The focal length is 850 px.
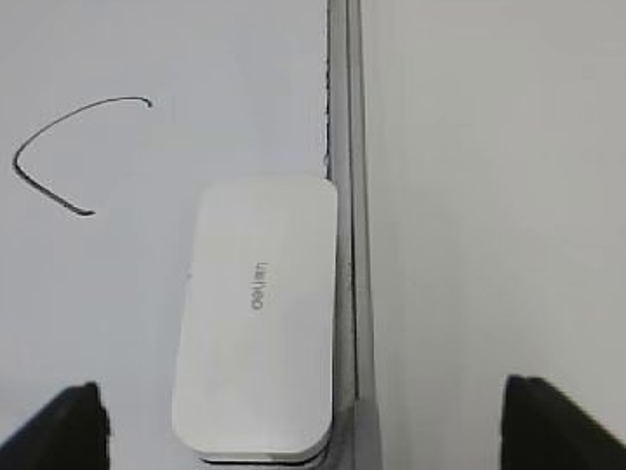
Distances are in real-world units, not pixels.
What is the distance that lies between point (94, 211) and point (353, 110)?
14.3cm

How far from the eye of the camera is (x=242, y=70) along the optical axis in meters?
0.472

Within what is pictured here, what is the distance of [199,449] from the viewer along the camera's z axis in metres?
0.311

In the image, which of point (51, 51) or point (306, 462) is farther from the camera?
point (51, 51)

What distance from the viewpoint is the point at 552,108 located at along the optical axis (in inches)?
17.63

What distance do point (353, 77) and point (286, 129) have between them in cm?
5.4

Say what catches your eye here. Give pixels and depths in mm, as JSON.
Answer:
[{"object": "eraser", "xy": [254, 319], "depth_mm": 347}]

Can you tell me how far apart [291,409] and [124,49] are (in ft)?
0.857

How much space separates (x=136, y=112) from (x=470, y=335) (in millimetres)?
214

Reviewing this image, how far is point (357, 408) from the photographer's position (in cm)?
33.9

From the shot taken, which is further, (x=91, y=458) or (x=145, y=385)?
(x=145, y=385)

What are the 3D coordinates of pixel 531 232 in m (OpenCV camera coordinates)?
(0.102, -0.001, 0.400)

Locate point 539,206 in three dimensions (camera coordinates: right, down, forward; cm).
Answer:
(10.8, -1.4, 40.9)

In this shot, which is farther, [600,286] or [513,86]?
[513,86]

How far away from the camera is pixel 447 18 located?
496 millimetres

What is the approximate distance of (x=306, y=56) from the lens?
1.559 ft

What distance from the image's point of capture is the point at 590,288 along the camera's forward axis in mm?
380

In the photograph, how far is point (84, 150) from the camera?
1.451ft
